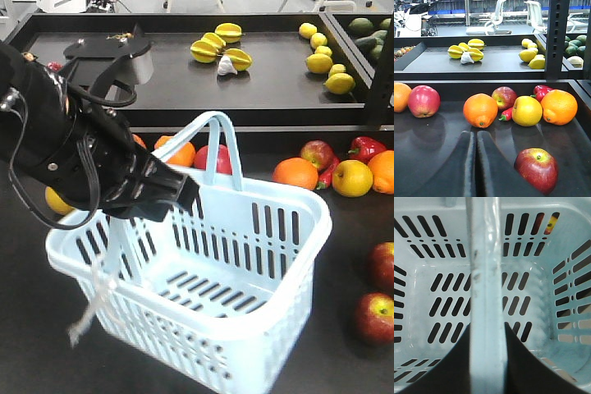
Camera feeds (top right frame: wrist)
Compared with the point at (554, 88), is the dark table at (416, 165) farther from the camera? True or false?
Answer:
False.
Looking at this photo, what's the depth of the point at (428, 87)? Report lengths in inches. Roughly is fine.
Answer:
28 in.
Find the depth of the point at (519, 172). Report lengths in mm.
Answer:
440 mm.
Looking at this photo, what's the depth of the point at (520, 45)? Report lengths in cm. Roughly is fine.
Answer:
157 cm.
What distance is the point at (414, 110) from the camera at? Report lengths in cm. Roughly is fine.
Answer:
70 cm.
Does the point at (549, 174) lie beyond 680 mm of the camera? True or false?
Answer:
False.
